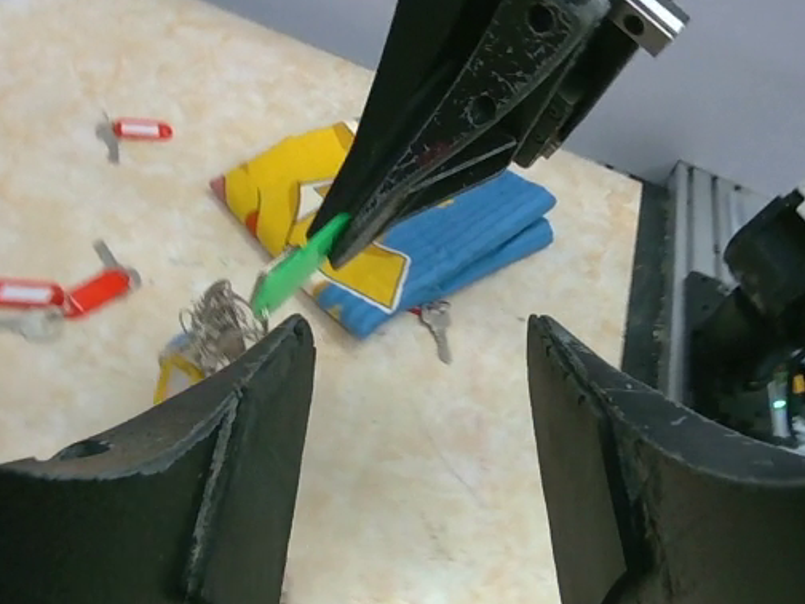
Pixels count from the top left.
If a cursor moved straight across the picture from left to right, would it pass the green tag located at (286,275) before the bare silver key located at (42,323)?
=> No.
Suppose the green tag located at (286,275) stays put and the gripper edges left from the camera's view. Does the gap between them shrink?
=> Yes.
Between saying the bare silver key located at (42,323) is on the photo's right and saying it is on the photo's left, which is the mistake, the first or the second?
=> The first.
